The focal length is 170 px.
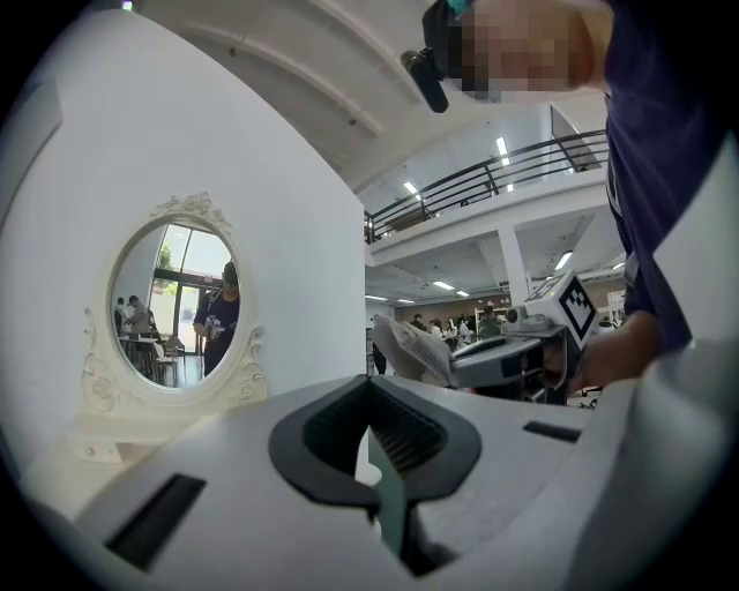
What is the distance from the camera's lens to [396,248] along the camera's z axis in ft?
10.32

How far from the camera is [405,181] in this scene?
3984 millimetres

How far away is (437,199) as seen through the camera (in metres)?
2.90

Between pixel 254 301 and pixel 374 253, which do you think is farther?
pixel 374 253

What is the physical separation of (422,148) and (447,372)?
422.6 cm

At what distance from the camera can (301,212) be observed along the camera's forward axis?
772 millimetres

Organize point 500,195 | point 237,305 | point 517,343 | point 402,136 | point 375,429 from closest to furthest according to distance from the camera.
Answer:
point 375,429 → point 517,343 → point 237,305 → point 500,195 → point 402,136

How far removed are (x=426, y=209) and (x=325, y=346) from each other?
314.2 cm

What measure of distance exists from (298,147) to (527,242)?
372.4 cm

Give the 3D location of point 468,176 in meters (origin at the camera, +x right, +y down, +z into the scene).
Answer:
(1.739, -2.020, 2.470)

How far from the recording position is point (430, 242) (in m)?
2.67

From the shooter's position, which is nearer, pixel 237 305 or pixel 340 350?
pixel 237 305

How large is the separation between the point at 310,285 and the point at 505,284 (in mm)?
6273

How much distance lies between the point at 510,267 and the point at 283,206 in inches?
91.73

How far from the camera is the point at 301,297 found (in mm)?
731

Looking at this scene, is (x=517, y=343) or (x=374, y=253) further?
(x=374, y=253)

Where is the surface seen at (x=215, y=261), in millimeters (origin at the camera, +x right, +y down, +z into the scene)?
(-539, -106, 493)

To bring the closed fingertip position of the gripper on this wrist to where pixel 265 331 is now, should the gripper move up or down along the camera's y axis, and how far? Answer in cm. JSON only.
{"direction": "down", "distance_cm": 9.9}

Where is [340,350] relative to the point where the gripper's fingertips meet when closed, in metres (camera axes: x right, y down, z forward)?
(-0.152, 0.245, 0.738)

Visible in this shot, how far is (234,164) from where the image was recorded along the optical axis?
524 millimetres

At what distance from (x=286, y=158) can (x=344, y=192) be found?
400 mm

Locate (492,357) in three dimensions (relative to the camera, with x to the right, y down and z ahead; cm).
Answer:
(11.5, 6.1, 13.7)

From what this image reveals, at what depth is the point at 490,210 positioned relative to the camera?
1990mm

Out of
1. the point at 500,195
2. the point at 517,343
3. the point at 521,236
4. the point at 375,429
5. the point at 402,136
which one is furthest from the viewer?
the point at 402,136

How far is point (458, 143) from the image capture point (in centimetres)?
283.0

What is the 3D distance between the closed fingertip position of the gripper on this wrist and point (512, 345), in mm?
147

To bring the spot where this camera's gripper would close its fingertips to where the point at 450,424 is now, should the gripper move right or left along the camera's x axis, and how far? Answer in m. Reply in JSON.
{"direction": "right", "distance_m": 0.025}
